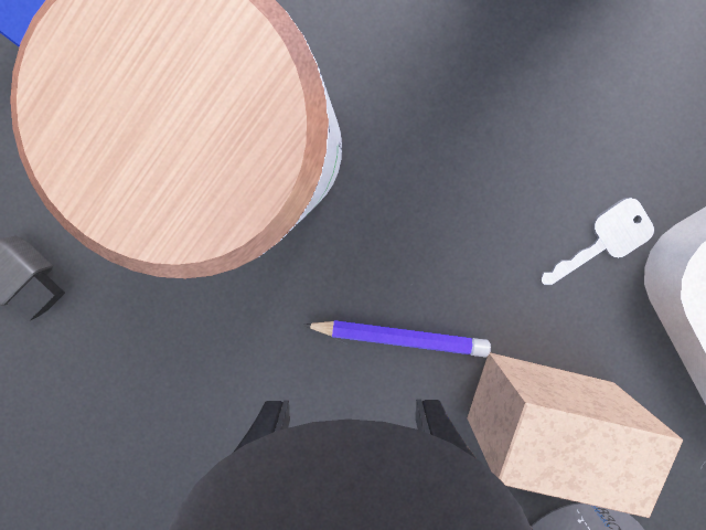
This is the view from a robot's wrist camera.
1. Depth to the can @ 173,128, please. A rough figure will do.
9cm
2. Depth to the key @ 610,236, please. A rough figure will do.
22cm
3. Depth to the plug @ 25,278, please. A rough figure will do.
21cm
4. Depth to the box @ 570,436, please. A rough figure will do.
18cm
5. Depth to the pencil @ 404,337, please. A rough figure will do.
22cm
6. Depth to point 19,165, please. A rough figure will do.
22cm
